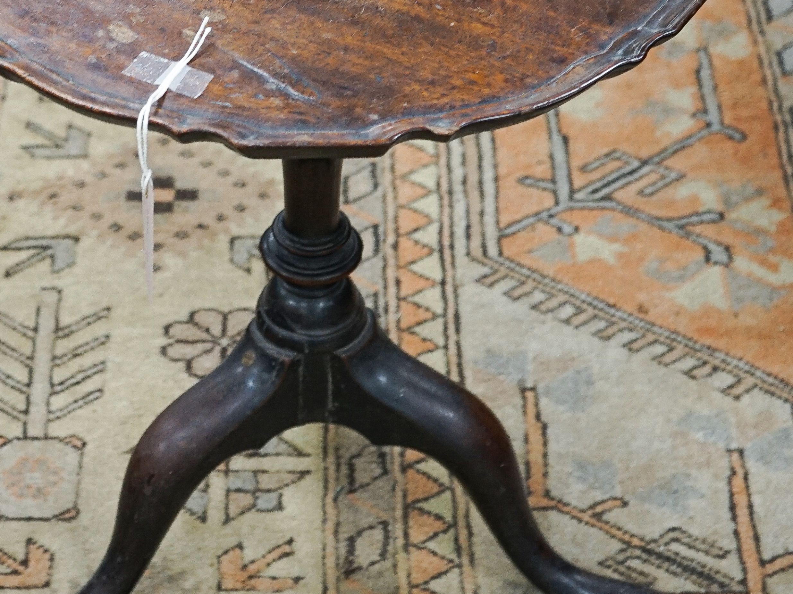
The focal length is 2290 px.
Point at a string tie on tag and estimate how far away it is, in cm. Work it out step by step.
Pixel: (143, 145)
Endpoints: (150, 300), (205, 18)
Size in the image = sqrt((205 - 150)^2 + (300 - 18)^2) = 287 px
Physical size: about 16.4 cm
Distance = focal length * physical size / size in the image = 2290 * 16.4 / 287 = 130.9 cm
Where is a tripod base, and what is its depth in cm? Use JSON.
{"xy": [303, 389], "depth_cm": 158.3}
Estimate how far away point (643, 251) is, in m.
1.920
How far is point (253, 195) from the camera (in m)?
1.972
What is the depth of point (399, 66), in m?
1.320
